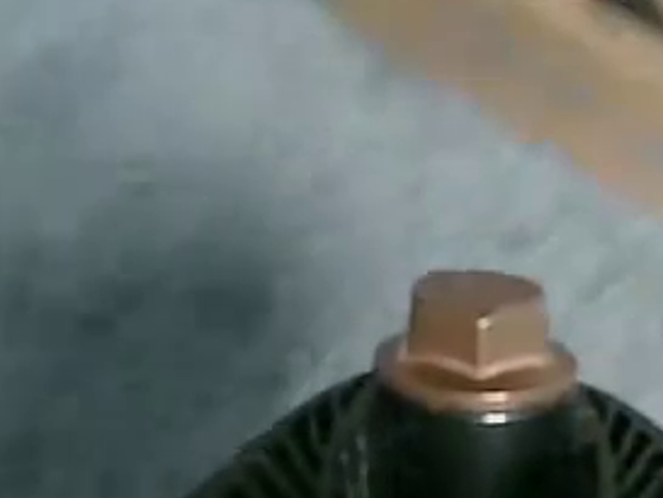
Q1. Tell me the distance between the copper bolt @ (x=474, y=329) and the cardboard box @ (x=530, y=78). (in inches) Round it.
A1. 6 in

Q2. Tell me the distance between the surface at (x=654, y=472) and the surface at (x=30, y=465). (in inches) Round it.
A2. 6 in

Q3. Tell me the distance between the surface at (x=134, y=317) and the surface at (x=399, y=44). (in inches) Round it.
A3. 4 in

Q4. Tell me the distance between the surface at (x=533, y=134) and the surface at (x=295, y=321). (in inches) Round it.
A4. 3 in

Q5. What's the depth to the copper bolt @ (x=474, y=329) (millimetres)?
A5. 112 mm

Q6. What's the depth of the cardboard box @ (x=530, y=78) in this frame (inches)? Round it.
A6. 10 in

